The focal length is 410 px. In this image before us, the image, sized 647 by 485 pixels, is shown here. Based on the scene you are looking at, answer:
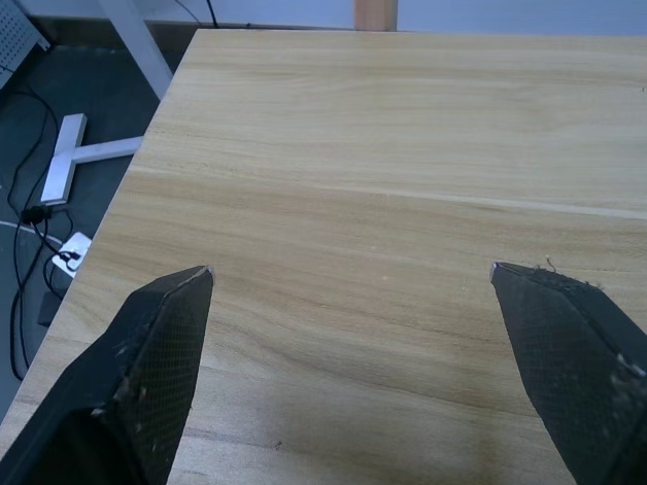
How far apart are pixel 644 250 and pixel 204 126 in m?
0.190

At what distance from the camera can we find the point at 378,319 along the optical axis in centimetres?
13.8

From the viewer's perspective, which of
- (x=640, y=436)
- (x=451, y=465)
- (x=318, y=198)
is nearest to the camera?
(x=640, y=436)

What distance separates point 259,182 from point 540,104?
12.9 cm

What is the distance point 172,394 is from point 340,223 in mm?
99

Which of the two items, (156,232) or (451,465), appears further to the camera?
(156,232)

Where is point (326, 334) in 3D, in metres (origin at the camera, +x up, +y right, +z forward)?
(-0.031, 0.001, 0.138)

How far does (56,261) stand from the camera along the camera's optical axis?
2.878 feet

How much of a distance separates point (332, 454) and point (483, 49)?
193mm

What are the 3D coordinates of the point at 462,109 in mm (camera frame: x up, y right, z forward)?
(60, 62, 181)

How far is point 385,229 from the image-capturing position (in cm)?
15.6

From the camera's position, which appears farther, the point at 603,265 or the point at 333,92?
the point at 333,92

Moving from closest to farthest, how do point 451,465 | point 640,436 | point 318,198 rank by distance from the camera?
point 640,436 < point 451,465 < point 318,198

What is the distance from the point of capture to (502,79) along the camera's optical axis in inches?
7.33

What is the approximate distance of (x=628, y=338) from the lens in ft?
0.205

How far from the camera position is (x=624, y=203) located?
0.488 feet

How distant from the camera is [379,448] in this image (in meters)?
0.120

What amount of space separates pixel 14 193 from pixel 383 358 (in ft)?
4.116

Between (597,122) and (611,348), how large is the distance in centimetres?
14.4

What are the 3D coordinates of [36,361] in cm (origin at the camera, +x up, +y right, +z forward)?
(-4.4, -10.6, 14.7)

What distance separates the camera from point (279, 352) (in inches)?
5.38

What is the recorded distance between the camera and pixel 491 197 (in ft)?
0.516
